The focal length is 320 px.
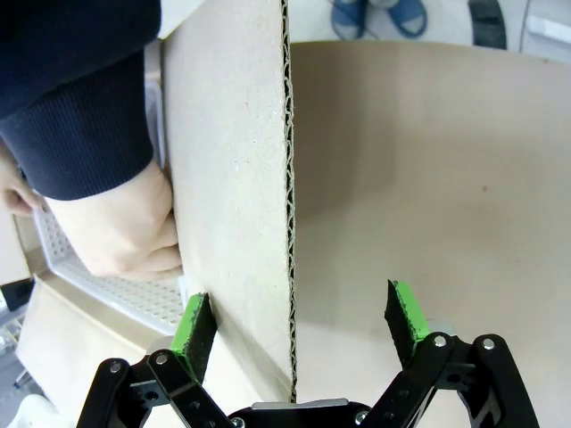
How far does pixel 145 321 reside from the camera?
311mm

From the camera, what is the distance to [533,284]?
19.1cm

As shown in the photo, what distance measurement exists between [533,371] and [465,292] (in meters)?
0.12

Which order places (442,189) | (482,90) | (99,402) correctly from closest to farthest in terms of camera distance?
(99,402), (482,90), (442,189)

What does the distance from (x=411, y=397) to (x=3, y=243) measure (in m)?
0.50

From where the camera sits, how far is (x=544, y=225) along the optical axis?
0.18 metres

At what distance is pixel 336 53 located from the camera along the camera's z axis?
0.21 m

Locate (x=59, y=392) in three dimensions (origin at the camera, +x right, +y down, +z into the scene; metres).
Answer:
(-0.262, 0.200, 0.274)

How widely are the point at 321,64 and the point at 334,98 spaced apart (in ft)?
0.09

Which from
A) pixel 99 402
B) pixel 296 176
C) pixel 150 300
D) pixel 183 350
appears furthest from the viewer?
pixel 150 300

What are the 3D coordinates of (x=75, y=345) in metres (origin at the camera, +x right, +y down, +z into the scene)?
(-0.240, 0.143, 0.299)

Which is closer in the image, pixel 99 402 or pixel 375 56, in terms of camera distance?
pixel 99 402

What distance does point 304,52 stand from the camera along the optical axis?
21.7 centimetres

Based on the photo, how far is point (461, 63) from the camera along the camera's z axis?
0.567 ft

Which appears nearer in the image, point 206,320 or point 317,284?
point 206,320

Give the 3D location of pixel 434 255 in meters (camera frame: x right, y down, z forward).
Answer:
(0.111, 0.026, 0.223)

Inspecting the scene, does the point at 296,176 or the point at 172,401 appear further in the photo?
the point at 296,176

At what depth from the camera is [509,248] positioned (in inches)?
7.65

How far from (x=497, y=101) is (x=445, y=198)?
77 millimetres

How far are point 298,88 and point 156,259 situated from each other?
0.16m

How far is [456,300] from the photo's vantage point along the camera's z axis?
224 millimetres

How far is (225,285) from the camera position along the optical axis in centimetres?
13.0

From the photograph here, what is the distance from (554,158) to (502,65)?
7.1 centimetres
